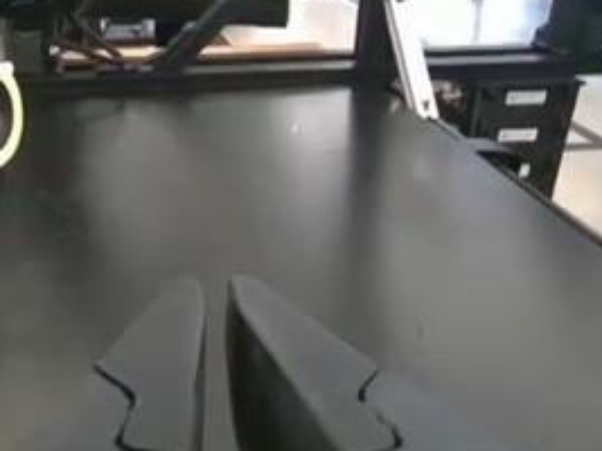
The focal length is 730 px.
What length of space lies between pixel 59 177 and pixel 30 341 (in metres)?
0.207

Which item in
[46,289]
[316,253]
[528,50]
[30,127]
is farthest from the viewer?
[528,50]

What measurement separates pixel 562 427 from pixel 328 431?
32.2 centimetres

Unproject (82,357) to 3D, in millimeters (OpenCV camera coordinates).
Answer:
(-111, 67, 359)

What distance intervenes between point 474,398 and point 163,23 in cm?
77.3

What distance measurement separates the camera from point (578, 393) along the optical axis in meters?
0.382

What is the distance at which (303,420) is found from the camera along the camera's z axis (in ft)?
0.236

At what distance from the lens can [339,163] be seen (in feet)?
2.010

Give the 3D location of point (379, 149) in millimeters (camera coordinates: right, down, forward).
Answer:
(63, -65, 645)

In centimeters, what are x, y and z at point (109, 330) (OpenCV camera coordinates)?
(-10.2, 5.6, 38.1)

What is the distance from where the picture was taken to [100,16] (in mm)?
993

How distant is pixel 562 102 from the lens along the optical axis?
0.904 metres

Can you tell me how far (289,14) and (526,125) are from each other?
12.51 inches

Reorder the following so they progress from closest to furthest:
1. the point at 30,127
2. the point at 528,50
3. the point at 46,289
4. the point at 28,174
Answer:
the point at 46,289 → the point at 28,174 → the point at 30,127 → the point at 528,50

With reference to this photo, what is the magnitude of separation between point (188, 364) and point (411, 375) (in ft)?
1.037

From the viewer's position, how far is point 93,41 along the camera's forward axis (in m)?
0.771

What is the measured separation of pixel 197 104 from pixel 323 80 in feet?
0.525

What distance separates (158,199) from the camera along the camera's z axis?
52.4 cm

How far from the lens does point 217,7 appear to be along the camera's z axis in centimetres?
75.0

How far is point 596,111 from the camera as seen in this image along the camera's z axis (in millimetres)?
3497

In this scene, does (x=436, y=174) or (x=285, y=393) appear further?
(x=436, y=174)

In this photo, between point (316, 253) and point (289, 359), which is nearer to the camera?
point (289, 359)
